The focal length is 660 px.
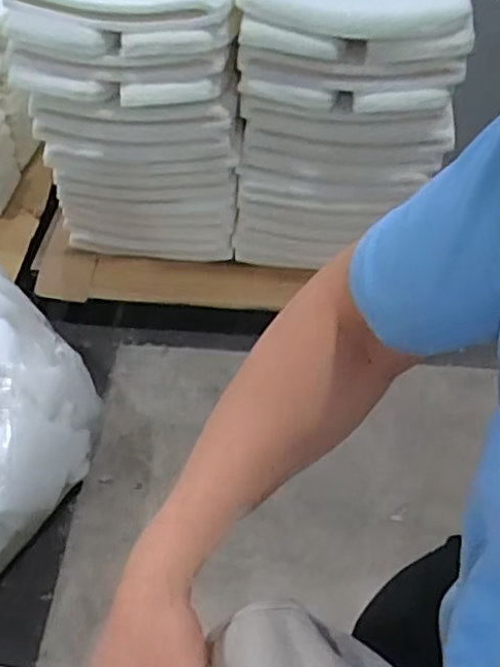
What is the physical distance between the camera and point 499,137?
0.324m

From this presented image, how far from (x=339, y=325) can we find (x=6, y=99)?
1.788 metres

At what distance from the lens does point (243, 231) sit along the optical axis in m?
1.761

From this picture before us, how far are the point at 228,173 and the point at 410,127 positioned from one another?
1.409 ft

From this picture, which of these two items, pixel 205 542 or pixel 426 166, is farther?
pixel 426 166

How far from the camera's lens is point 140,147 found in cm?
159.6

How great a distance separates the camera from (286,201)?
1.664 meters

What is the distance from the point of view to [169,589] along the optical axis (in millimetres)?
404

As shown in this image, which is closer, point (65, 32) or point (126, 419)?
point (65, 32)

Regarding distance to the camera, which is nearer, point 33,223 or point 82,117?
point 82,117

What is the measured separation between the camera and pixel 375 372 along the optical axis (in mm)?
451

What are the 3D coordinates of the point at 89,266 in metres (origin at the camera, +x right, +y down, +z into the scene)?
(-0.459, -0.183, 1.911)

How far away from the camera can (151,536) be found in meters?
0.415

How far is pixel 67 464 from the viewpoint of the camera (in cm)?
139.1

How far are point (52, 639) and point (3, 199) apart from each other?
126.1 cm

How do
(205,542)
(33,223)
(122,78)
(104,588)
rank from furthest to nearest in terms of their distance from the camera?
(33,223), (122,78), (104,588), (205,542)

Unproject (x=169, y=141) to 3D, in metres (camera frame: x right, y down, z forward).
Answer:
(-0.185, -0.427, 1.573)

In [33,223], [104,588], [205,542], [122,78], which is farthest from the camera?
[33,223]

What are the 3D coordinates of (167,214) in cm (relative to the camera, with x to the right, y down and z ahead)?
(-21.6, -29.9, 176.7)

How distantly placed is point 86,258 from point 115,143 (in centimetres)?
41.2

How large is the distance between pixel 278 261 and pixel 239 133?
0.375m

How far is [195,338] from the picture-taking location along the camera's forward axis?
181.7cm

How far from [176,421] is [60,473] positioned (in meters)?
0.340
